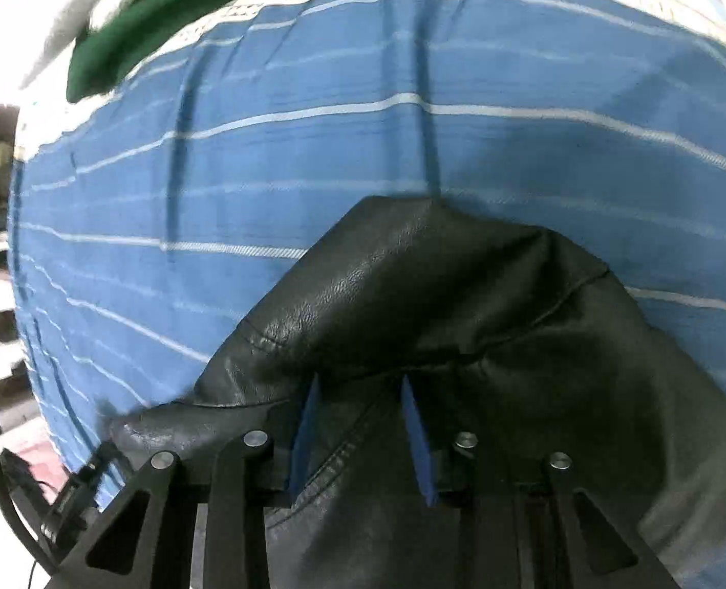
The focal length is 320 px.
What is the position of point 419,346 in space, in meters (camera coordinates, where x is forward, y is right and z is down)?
(0.120, 0.022, 0.020)

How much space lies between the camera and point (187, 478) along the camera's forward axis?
63mm

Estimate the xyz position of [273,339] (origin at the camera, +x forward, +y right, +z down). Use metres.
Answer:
(0.121, -0.035, 0.018)

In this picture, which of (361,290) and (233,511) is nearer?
(233,511)

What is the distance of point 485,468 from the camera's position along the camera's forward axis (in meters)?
0.063

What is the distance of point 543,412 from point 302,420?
8.9 cm

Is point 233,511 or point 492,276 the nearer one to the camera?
point 233,511

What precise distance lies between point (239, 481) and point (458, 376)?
86mm

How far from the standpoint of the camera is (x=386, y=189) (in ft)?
0.431

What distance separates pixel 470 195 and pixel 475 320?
5.1 centimetres

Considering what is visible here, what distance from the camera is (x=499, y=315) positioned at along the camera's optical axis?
0.111m

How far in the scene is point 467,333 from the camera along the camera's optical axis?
0.115 metres

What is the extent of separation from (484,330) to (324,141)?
0.109 meters

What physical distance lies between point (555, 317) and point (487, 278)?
3.2 cm

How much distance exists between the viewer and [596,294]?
0.099 m

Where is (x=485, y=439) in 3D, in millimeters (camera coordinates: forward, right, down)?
(73, 33, 38)

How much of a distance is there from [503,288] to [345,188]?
0.080m

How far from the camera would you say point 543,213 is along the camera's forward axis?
0.372ft

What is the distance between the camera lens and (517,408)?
0.104m

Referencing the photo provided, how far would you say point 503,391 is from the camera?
4.25 inches
